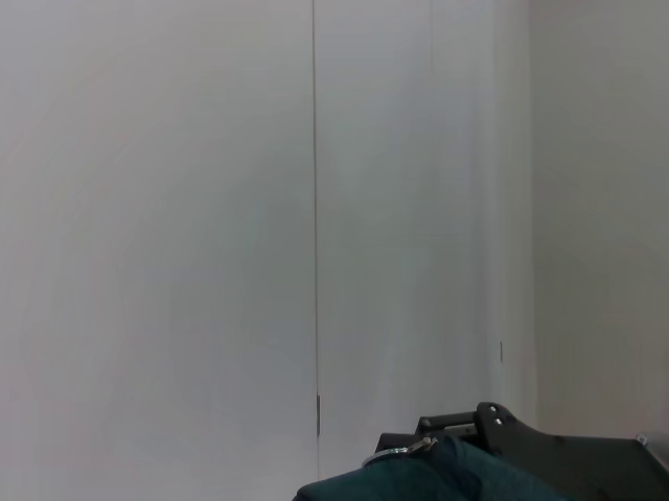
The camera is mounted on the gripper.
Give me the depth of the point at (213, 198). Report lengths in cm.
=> ~55.9 cm
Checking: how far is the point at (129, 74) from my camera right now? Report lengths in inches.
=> ~18.8 in
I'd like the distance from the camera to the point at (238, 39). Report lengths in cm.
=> ~59.5 cm
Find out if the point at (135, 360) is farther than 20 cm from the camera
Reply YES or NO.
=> YES
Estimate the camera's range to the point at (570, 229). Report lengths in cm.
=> ~173.5 cm
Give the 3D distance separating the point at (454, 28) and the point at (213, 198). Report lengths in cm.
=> ~76.1 cm
